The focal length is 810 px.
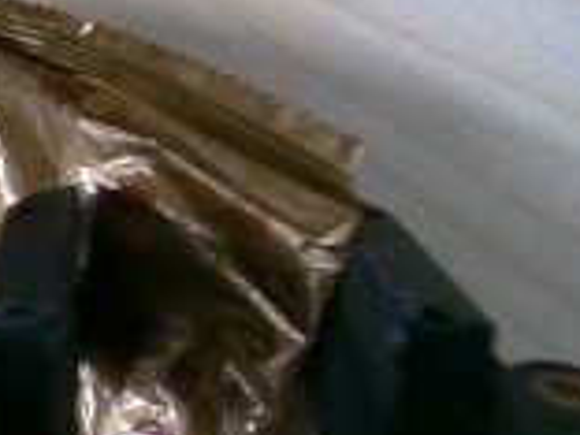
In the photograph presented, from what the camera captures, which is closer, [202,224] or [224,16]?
[202,224]

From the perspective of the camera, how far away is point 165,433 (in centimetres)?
8.7

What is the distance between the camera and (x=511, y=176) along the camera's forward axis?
0.116 m

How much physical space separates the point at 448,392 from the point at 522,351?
0.135 feet

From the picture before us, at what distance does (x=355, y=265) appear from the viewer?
0.082 meters

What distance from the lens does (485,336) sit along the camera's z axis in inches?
2.86

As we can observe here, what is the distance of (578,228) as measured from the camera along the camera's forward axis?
0.368ft

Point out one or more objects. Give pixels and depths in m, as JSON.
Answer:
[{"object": "packet", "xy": [68, 83], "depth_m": 0.094}]

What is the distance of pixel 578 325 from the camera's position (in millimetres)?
110

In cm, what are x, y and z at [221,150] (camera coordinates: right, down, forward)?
(-0.8, -0.7, 8.8)

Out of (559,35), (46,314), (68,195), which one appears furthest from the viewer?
(559,35)

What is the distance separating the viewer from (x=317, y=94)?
128mm

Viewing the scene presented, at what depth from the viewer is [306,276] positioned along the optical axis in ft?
0.275

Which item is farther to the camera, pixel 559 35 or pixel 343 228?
pixel 559 35

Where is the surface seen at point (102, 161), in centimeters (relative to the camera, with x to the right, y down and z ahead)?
(-2.2, -0.6, 9.1)

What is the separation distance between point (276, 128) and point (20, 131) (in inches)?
1.27

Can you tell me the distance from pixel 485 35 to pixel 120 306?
0.216 feet

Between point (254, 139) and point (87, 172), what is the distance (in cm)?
2.0
